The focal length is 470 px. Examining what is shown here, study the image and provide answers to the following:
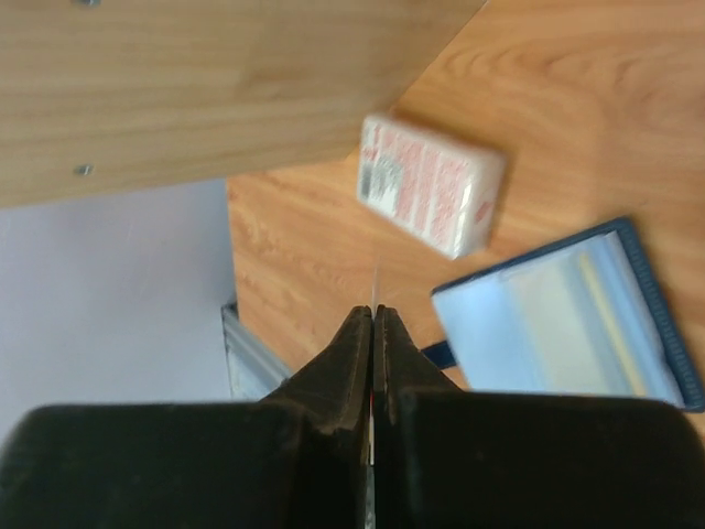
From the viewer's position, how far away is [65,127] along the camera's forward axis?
23.7 centimetres

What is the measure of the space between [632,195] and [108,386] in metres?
0.72

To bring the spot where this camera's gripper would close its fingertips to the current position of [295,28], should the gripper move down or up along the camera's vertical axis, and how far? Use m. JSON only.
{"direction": "up", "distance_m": 0.134}

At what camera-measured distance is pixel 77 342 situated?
2.163 feet

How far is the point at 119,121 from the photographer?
249 millimetres

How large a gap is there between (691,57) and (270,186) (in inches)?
16.76

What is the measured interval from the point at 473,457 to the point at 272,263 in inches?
22.58

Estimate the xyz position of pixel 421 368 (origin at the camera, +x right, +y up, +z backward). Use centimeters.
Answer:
(1.4, -2.0, -9.3)

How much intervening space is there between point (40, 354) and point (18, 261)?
13.0cm

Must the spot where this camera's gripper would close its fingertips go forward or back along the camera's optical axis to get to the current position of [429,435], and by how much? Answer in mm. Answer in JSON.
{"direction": "back", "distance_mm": 117}

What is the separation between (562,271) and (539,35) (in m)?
0.13

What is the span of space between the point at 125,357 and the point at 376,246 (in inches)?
19.14

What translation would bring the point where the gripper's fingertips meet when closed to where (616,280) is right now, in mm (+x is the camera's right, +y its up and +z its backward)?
(136, 9, -88)

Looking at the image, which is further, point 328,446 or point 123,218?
point 123,218

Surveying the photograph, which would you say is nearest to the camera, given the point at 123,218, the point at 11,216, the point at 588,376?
the point at 588,376

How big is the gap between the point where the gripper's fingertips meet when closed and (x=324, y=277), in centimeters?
34.8

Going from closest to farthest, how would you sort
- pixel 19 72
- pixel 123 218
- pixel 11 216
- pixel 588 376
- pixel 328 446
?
pixel 328 446
pixel 19 72
pixel 588 376
pixel 11 216
pixel 123 218

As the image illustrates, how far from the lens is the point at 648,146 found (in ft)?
0.72

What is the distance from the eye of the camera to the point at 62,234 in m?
0.61

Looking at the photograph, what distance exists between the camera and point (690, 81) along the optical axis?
0.654 feet

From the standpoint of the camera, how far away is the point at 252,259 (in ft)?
2.11

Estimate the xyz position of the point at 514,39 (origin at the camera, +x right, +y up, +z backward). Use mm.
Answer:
(92, 128, -262)

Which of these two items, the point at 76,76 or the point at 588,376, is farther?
the point at 588,376

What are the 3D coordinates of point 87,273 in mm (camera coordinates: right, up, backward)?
(-352, -12, -640)

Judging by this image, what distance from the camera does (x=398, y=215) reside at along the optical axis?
0.34m

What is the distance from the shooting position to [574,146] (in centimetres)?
24.9

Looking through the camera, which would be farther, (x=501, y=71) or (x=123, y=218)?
(x=123, y=218)
